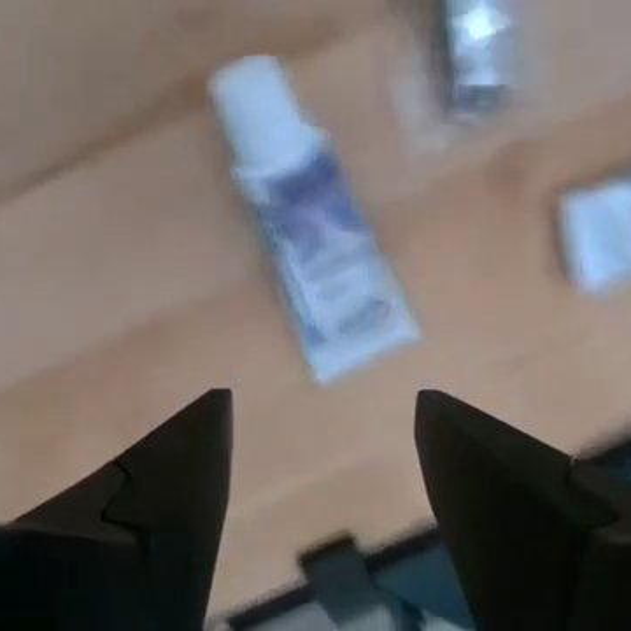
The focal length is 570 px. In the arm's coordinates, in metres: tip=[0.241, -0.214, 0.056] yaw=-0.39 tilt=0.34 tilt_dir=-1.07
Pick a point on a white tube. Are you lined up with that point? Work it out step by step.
White tube: pixel (311, 248)
Spot straight below the gripper: (250, 268)
Offset right in the image: about 0.015 m
Offset up in the image: about 0.009 m
Image right, in the arm's axes = (cos(yaw), sin(yaw)) = (cos(-0.39), sin(-0.39)) = (0.925, -0.380)
Image up, in the arm's axes = (-sin(yaw), cos(yaw)) = (0.380, 0.925)
Move = offset right * image right + offset up * image up = 0.015 * (0.925, -0.380) + 0.009 * (0.380, 0.925) = (0.017, 0.003) m
Goal = tip + move = (0.241, -0.214) + (0.017, 0.003) = (0.258, -0.211) m
Distance to move = sqrt(0.017^2 + 0.003^2) = 0.017 m
Lined up (within 0.02 m)? 0.017 < 0.02, so yes
